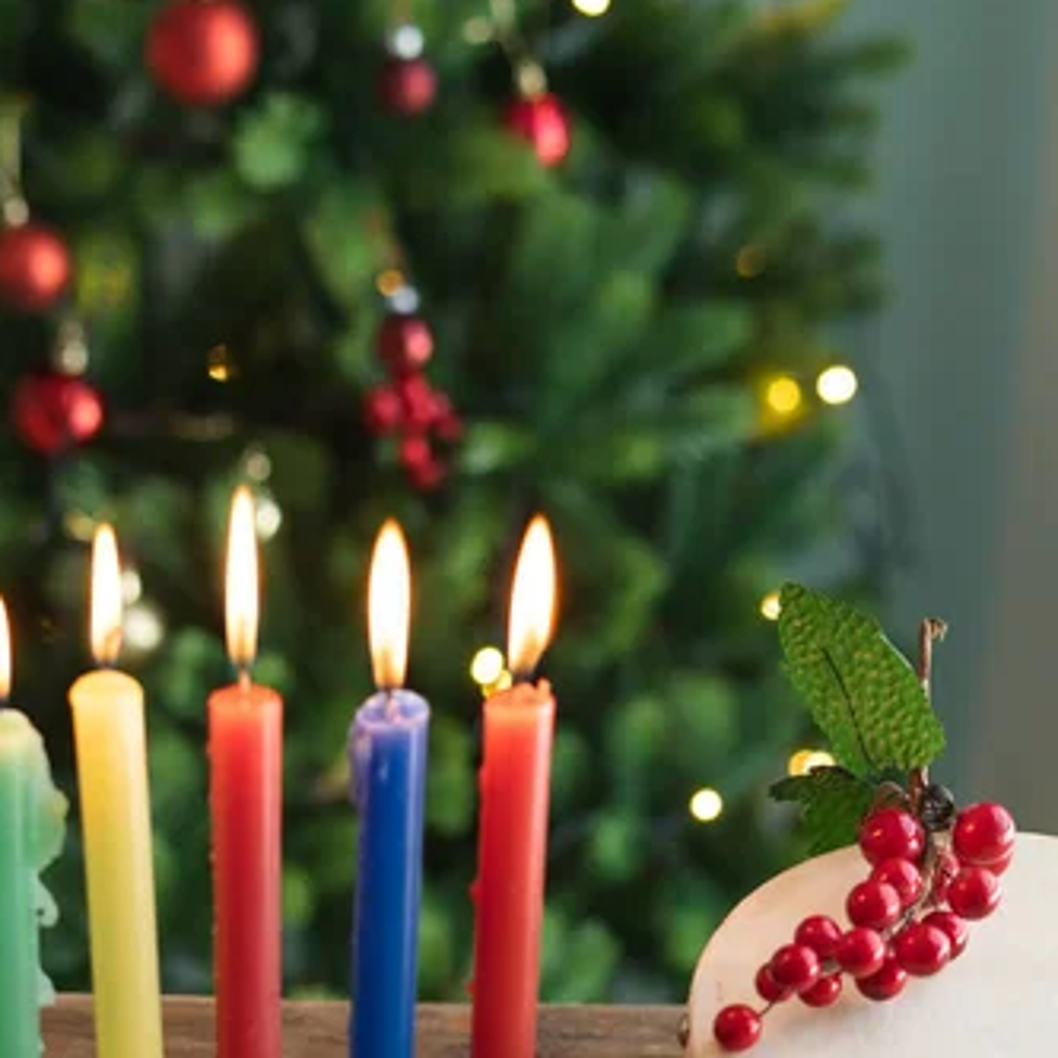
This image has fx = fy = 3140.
Pixel column 821, row 1002 is how far from the berry stem at column 926, row 687, in mm? Answer in a sentence.
The berry stem at column 926, row 687 and pixel column 821, row 1002 are 112 millimeters apart.

How far is the yellow candle at column 122, row 954 located from pixel column 853, row 691, in mm? Answer in a sentence.
The yellow candle at column 122, row 954 and pixel column 853, row 691 sit about 235 millimeters from each other.

From the camera, how far is the yellow candle at column 122, row 954, in mm? Answer in a sentence.
The camera is separated from the yellow candle at column 122, row 954 by 882 millimeters.

depth from camera for the berry stem
Answer in mm. Answer in a sentence.
The depth of the berry stem is 965 millimeters.

